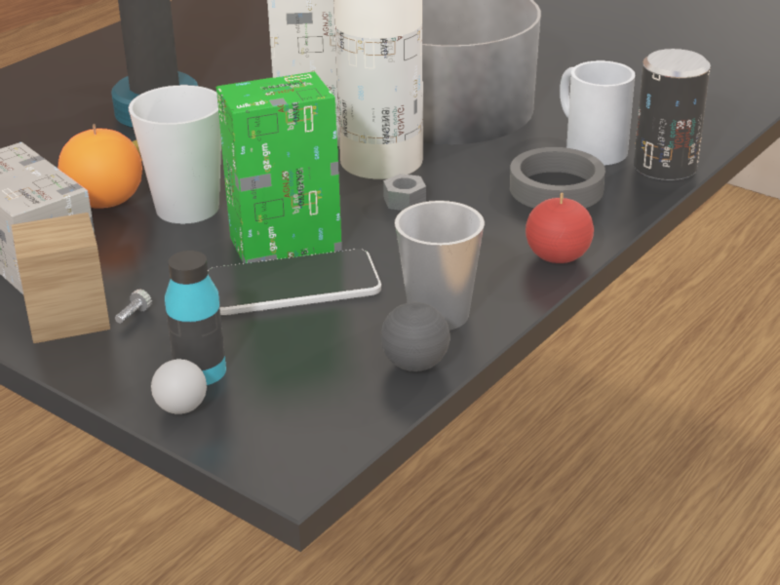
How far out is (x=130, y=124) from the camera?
1.469 metres

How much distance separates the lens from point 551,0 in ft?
5.901

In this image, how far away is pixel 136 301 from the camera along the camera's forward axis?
1.148m

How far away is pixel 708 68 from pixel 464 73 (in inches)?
9.94

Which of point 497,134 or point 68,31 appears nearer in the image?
point 497,134

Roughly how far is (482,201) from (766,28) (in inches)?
23.77

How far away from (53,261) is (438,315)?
0.323 m

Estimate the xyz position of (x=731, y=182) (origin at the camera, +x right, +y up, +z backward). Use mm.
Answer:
(819, 263, -3130)

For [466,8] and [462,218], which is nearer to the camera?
[462,218]

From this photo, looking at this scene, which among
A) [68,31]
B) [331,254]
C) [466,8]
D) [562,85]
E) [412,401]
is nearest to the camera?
[412,401]

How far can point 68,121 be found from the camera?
149.4 centimetres

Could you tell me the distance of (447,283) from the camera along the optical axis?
1091 millimetres

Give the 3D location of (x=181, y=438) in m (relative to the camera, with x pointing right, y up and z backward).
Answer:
(-0.161, -0.112, -1.007)

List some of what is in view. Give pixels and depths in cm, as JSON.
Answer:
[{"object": "can", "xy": [671, 114], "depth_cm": 130.2}, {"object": "cup", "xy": [180, 150], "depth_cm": 123.6}]

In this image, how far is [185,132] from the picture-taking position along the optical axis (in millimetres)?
1225

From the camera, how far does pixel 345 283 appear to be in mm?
1177

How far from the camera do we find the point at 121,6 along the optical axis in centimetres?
142.1

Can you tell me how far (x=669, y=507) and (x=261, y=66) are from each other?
3.474 ft
